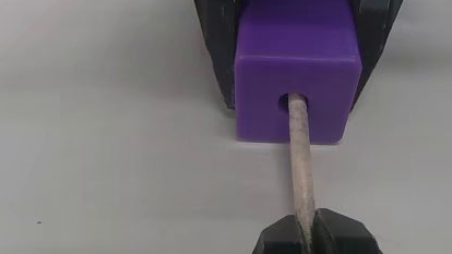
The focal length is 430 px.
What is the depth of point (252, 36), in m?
0.10
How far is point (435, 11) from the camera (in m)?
0.16
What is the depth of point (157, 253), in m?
0.10
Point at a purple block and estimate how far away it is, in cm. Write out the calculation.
Location: (297, 38)
Opposite edges: (235, 64), (360, 68)
Size in pixels = sqrt((360 - 235)**2 + (68 - 64)**2) = 125 px
Real size ~ 2.9 cm
Distance from the camera = focal length * real size / size in pixels = 430 * 2.9 / 125 = 10.0 cm
